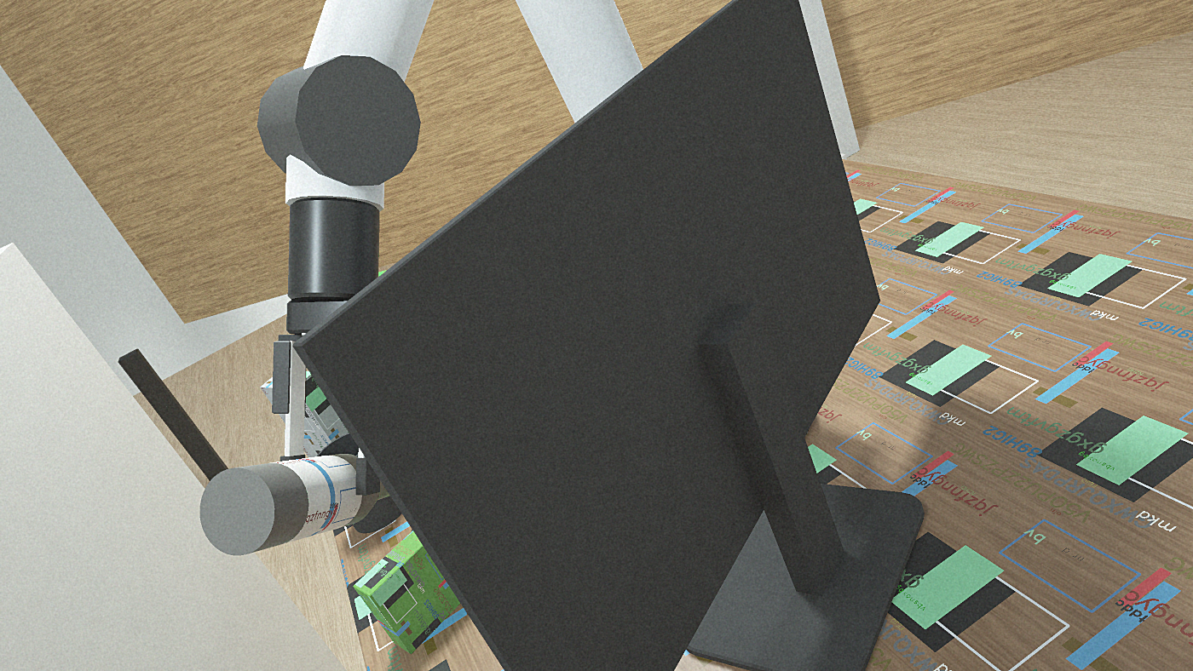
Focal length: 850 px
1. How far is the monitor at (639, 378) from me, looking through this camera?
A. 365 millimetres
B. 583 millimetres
B
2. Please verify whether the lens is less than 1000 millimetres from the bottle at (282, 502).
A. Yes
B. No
A
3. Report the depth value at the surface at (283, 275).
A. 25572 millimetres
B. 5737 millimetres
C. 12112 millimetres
B
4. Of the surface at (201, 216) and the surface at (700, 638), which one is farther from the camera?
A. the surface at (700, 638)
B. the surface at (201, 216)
B
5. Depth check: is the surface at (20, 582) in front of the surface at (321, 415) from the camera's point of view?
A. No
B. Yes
B
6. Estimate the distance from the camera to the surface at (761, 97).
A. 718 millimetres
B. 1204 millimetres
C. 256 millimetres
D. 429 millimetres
A
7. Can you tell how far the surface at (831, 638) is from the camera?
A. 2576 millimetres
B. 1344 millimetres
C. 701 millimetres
C
